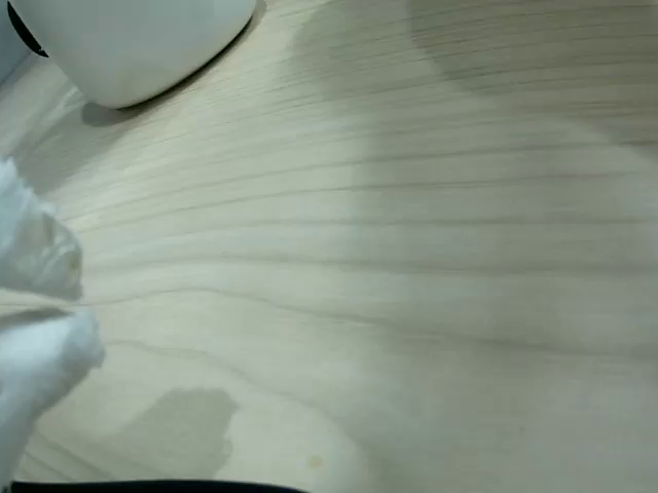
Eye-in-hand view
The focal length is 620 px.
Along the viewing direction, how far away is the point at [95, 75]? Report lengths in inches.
7.1 inches
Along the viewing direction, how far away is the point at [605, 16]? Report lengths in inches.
4.8 inches
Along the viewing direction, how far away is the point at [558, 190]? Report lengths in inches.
3.8 inches
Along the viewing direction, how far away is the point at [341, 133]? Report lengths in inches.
5.2 inches
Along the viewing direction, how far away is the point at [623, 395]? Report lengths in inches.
2.8 inches
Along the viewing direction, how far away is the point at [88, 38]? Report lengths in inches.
6.5 inches
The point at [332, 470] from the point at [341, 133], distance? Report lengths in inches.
3.0 inches
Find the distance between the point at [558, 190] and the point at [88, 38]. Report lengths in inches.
6.0 inches
